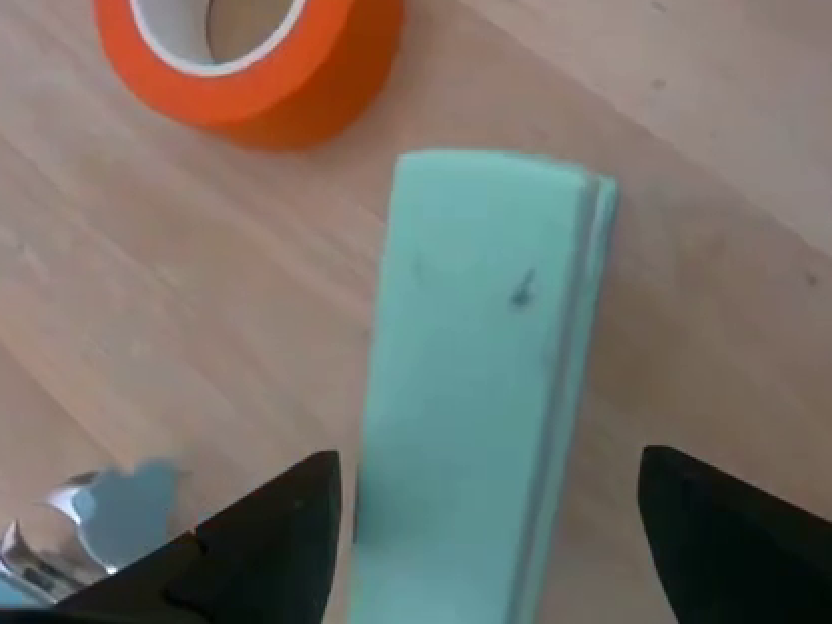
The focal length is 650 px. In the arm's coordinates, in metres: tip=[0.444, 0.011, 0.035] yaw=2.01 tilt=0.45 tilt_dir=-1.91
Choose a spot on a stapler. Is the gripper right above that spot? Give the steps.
Stapler: pixel (474, 430)
Going straight down, the gripper lands at: (487, 472)
Gap right in the image ≈ 0.001 m
Gap up in the image ≈ 0.009 m
Image right, in the arm's axes = (cos(yaw), sin(yaw)) = (cos(2.01), sin(2.01)) = (-0.425, 0.905)
Image up, in the arm's axes = (-sin(yaw), cos(yaw)) = (-0.905, -0.425)
Move = gap right × image right + gap up × image up = 0.001 × (-0.425, 0.905) + 0.009 × (-0.905, -0.425) = (-0.009, -0.003) m
New position = tip + move = (0.444, 0.011) + (-0.009, -0.003) = (0.435, 0.008) m
Distance to move = √((-0.009)² + (-0.003)²) = 0.009 m
Lined up (within 0.02 m)? 0.009 < 0.02, so yes
